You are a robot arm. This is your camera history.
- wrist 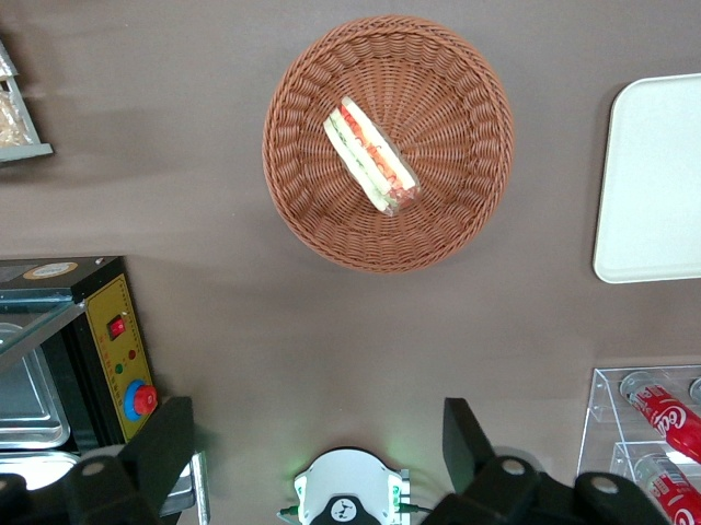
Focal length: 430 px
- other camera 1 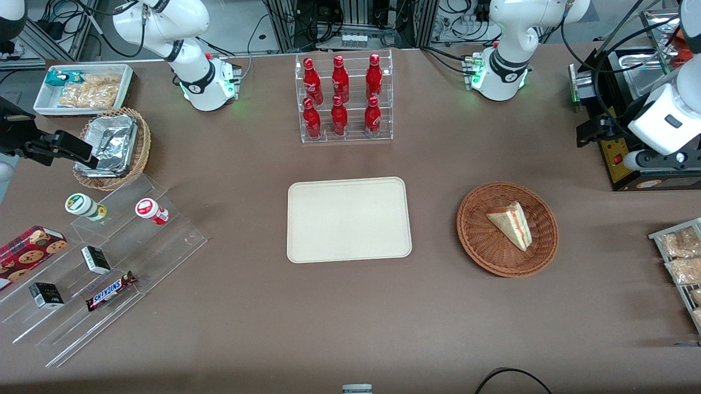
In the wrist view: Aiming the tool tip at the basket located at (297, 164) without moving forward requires 57 millimetres to the left and 120 millimetres up.
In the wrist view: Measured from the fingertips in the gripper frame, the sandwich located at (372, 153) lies 35 millimetres to the right, 125 millimetres up and 321 millimetres forward.
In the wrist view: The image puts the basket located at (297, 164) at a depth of 540 millimetres.
